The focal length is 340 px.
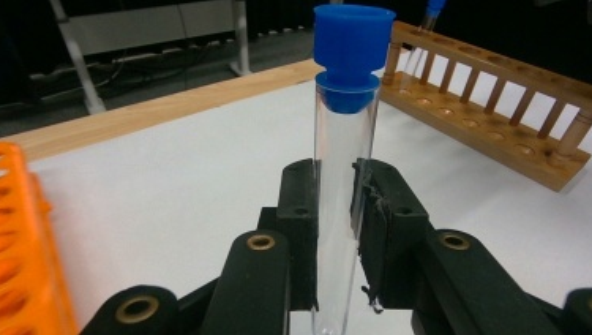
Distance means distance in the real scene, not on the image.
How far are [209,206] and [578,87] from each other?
32.4 cm

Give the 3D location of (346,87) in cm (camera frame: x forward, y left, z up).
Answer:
(6.7, -1.0, 1.6)

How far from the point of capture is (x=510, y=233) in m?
0.266

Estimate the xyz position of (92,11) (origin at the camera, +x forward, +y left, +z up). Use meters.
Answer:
(1.601, 0.930, 0.710)

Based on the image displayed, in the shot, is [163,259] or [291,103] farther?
[291,103]

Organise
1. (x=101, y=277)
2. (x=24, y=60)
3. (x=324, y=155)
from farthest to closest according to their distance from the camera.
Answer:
(x=24, y=60) > (x=101, y=277) > (x=324, y=155)

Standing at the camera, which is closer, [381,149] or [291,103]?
[381,149]

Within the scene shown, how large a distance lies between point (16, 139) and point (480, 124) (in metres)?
0.502

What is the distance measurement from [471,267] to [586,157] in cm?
36.8

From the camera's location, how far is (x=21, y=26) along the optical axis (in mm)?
1609

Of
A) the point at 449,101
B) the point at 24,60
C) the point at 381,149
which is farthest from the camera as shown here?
the point at 24,60

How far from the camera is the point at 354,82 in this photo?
0.067m

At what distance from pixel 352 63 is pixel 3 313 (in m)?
0.196

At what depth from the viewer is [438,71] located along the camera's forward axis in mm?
509

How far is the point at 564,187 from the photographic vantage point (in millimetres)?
313

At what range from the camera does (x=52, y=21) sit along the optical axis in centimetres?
169.1

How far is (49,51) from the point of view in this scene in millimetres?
1735

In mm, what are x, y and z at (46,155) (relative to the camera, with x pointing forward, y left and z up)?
(357, 256, 12)

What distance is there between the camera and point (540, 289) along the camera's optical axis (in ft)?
0.744

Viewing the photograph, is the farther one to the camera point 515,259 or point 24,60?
point 24,60

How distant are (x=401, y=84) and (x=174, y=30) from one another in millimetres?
1520

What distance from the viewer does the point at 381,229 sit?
0.075m

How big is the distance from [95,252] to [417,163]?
0.283 m
